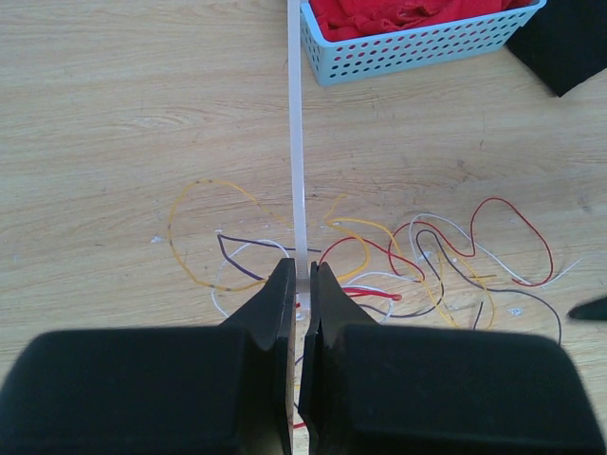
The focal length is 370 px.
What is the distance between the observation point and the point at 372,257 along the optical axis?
0.41 m

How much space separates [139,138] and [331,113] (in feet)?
0.76

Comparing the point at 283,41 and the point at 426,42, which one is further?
the point at 283,41

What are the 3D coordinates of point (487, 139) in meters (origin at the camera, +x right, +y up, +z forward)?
(0.236, 0.114, 0.473)

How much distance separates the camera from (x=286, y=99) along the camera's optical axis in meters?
0.47

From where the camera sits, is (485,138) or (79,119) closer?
(79,119)

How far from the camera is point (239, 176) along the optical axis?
429 mm

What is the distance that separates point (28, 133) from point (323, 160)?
0.34 m

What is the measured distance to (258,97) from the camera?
0.46 metres

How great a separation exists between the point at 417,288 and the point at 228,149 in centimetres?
26.9

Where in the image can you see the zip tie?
[296, 142]

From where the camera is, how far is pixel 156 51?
0.47 metres

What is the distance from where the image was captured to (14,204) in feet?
1.30

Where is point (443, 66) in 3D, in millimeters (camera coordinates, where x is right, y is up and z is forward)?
(190, 220, 501)

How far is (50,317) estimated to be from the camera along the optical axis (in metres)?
0.37

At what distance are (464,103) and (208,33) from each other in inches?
13.78

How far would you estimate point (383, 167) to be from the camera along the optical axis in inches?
17.66

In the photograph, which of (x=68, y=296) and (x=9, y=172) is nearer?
(x=68, y=296)
